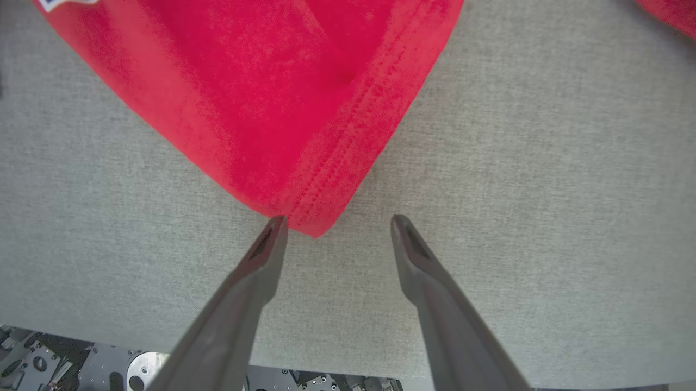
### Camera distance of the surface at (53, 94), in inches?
4.7

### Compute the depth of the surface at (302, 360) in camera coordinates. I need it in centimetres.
15.6

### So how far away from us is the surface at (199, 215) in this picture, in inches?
5.3

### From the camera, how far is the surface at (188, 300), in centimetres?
14.4

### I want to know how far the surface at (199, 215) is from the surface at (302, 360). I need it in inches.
4.1

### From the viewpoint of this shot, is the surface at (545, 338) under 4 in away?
No.

